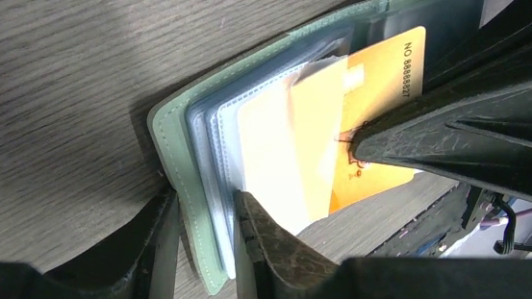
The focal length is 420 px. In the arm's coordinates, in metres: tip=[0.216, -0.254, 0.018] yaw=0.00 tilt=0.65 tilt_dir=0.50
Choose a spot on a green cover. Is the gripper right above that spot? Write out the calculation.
Green cover: at (173, 135)
Where the gripper would land: (201, 196)
Offset right in the image ≈ -0.009 m
Offset up in the image ≈ 0.029 m
Image right, in the arm's axes = (cos(yaw), sin(yaw)) = (cos(0.00), sin(0.00)) = (1.000, 0.000)
Image up, in the arm's axes = (-sin(yaw), cos(yaw)) = (0.000, 1.000)
Move = offset right × image right + offset up × image up = -0.009 × (1.000, 0.000) + 0.029 × (0.000, 1.000) = (-0.009, 0.029) m
Goal = tip + move = (0.216, -0.254) + (-0.009, 0.029) = (0.207, -0.225) m
Distance to move = √((-0.009)² + 0.029²) = 0.030 m
Lined up (within 0.02 m)? 0.030 ≥ 0.02, so no
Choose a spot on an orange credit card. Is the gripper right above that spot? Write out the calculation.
Orange credit card: at (380, 87)
Where the gripper would land: (201, 196)
Offset right in the image ≈ 0.071 m
Offset up in the image ≈ 0.030 m
Image right, in the arm's axes = (cos(yaw), sin(yaw)) = (cos(0.00), sin(0.00)) = (1.000, 0.000)
Image up, in the arm's axes = (-sin(yaw), cos(yaw)) = (0.000, 1.000)
Move = offset right × image right + offset up × image up = 0.071 × (1.000, 0.000) + 0.030 × (0.000, 1.000) = (0.071, 0.030) m
Goal = tip + move = (0.216, -0.254) + (0.071, 0.030) = (0.287, -0.224) m
Distance to move = √(0.071² + 0.030²) = 0.077 m
Lined up (within 0.02 m)? 0.077 ≥ 0.02, so no
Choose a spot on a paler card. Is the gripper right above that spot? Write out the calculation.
Paler card: at (266, 163)
Where the gripper would land: (201, 196)
Offset right in the image ≈ 0.026 m
Offset up in the image ≈ 0.006 m
Image right, in the arm's axes = (cos(yaw), sin(yaw)) = (cos(0.00), sin(0.00)) = (1.000, 0.000)
Image up, in the arm's axes = (-sin(yaw), cos(yaw)) = (0.000, 1.000)
Move = offset right × image right + offset up × image up = 0.026 × (1.000, 0.000) + 0.006 × (0.000, 1.000) = (0.026, 0.006) m
Goal = tip + move = (0.216, -0.254) + (0.026, 0.006) = (0.242, -0.248) m
Distance to move = √(0.026² + 0.006²) = 0.027 m
Lined up (within 0.02 m)? 0.027 ≥ 0.02, so no
